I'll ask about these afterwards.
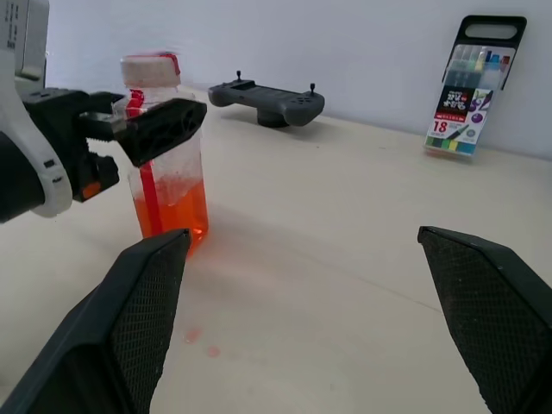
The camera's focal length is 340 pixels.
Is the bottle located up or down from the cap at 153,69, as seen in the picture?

down

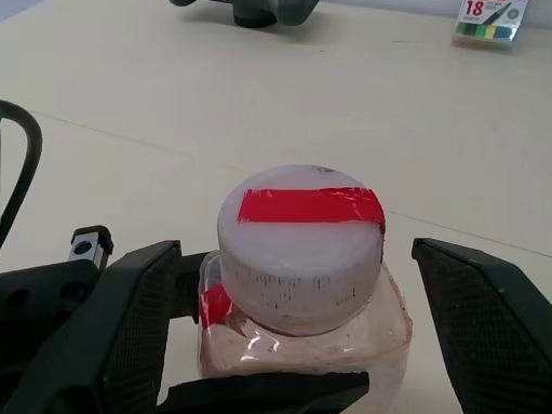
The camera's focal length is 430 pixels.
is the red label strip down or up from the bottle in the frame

up

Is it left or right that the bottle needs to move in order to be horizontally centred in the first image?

right

